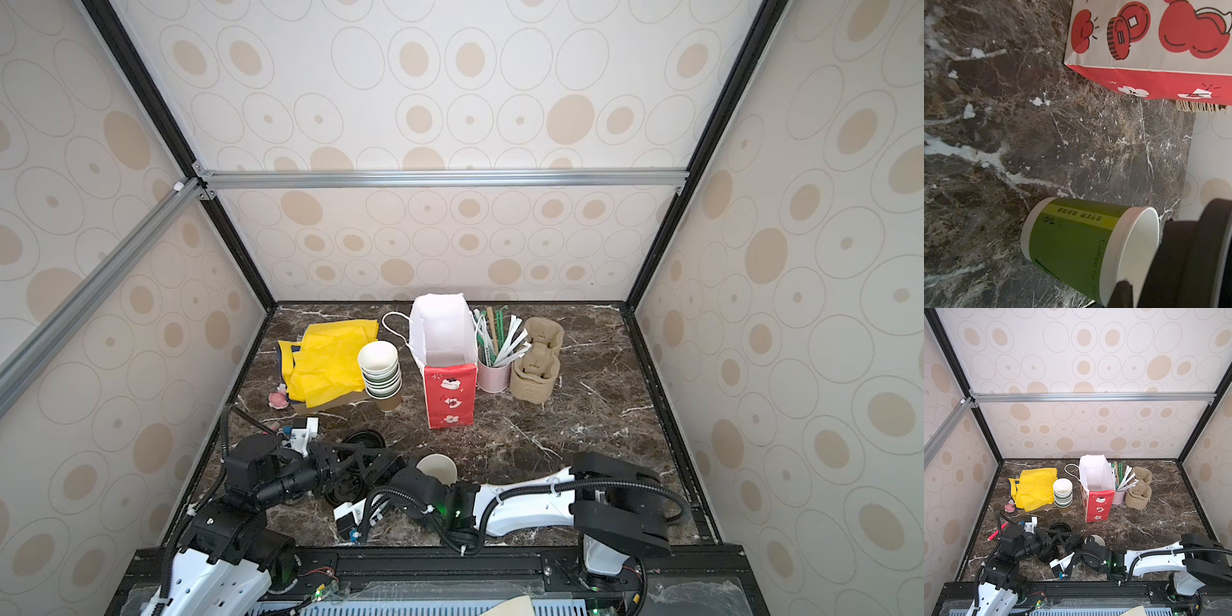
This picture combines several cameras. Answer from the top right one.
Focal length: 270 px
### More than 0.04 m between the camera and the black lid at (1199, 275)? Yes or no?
yes

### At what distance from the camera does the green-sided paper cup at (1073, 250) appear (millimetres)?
The depth is 237 mm.

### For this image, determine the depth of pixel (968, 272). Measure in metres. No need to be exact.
Approximately 0.24 m.

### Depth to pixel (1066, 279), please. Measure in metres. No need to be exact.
About 0.25 m from the camera.

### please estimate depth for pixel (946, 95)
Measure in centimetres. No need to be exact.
That's 21 cm.

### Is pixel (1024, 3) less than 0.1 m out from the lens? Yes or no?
no

